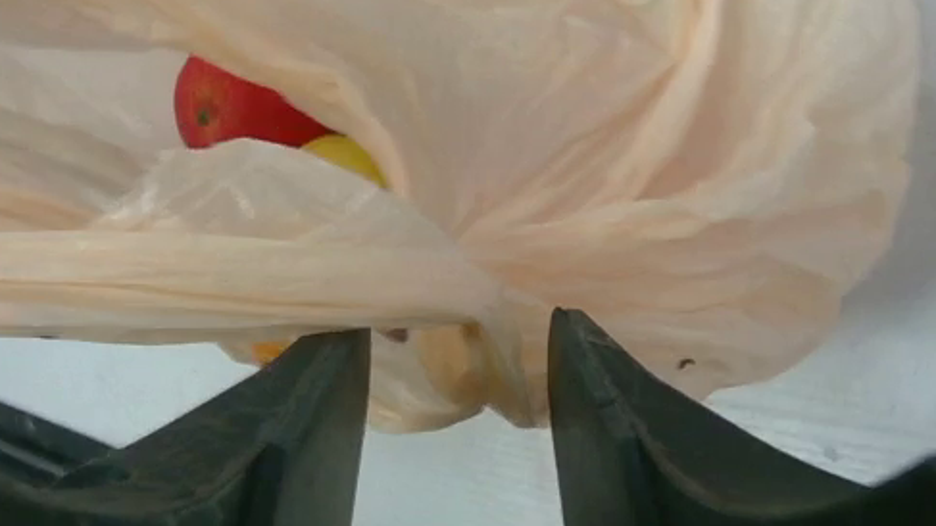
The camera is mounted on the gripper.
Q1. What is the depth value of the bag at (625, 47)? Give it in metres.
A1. 0.213 m

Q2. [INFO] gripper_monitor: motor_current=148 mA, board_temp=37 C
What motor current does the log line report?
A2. 148 mA

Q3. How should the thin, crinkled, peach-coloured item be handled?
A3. Grip a gathered section and lift it gently, as the thin plastic may tear.

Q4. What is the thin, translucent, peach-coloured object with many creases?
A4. A plastic bag.

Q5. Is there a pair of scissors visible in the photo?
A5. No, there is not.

